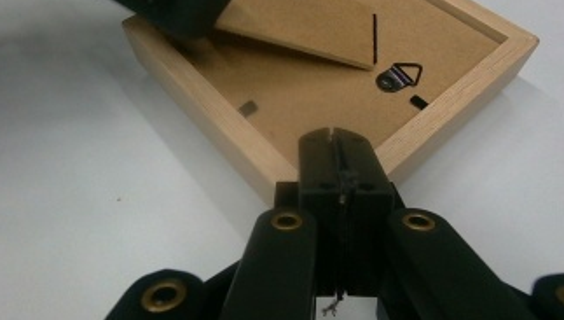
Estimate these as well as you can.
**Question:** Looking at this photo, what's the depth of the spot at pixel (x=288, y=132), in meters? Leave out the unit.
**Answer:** 0.125

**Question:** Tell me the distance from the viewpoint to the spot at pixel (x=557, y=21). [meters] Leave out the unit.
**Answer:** 0.193

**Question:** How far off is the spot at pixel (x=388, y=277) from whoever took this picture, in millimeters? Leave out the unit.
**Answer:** 72

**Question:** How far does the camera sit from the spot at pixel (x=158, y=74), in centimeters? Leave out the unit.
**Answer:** 15.8

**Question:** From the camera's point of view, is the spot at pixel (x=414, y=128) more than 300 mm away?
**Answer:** no

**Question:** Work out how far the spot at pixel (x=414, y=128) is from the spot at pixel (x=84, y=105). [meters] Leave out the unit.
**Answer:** 0.143

